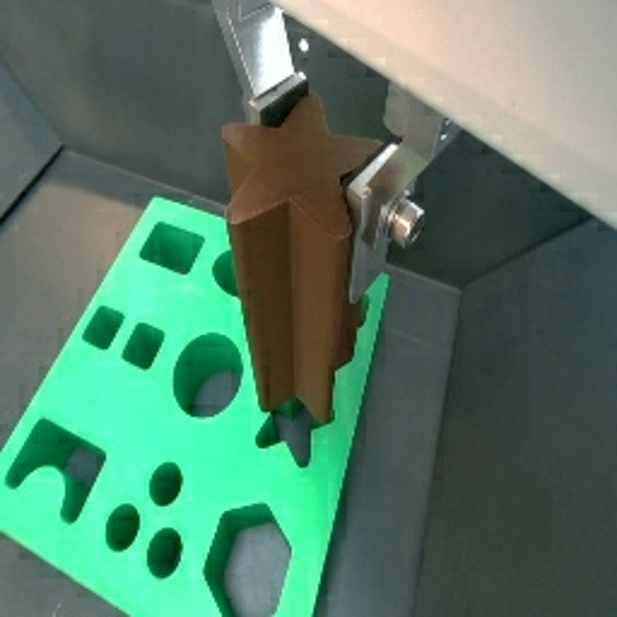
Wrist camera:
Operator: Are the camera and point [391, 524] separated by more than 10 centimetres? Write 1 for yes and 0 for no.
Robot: 1
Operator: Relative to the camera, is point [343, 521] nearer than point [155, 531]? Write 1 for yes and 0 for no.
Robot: 0
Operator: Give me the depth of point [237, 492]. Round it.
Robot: around 24 centimetres
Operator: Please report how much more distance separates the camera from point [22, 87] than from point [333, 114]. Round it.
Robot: around 12 centimetres
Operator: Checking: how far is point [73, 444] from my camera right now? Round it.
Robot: around 30 centimetres
